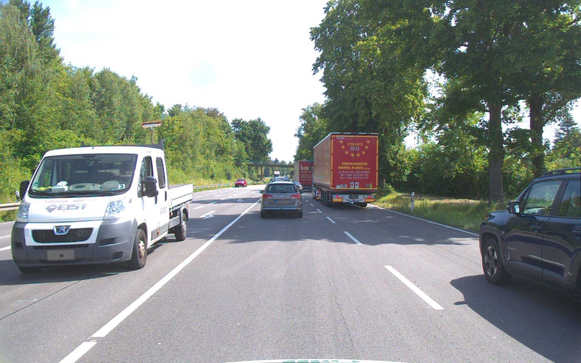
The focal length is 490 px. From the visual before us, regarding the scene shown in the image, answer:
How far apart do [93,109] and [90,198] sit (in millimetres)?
58283

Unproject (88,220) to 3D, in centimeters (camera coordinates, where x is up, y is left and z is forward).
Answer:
(-65, 330, 781)

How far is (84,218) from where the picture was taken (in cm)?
777

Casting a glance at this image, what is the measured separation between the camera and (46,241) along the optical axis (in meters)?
7.76

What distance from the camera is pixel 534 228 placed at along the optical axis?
6.36 m

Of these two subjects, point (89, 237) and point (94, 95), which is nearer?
point (89, 237)

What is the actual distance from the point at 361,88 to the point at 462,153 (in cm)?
961

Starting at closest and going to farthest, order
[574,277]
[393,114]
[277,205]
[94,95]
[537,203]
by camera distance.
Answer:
1. [574,277]
2. [537,203]
3. [277,205]
4. [393,114]
5. [94,95]

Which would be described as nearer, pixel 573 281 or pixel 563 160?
pixel 573 281

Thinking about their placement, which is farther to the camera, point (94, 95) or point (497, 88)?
point (94, 95)

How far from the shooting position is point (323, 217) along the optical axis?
20.5 metres

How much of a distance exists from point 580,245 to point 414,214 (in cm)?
1804

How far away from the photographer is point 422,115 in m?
39.4

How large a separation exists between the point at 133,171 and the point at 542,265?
24.6ft

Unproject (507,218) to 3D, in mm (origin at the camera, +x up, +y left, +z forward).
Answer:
(-574, -3172, 7288)

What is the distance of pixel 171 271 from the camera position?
27.2 ft

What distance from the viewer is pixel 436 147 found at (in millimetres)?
40373

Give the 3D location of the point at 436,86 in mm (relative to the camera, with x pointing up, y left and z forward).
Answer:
(6897, -11128, 38462)

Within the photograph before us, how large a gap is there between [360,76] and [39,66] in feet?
95.0

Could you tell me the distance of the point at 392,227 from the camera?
16.1m

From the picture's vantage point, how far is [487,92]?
19742 millimetres

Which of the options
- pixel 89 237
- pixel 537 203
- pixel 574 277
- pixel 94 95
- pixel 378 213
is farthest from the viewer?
pixel 94 95

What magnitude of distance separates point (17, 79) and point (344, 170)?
28130mm
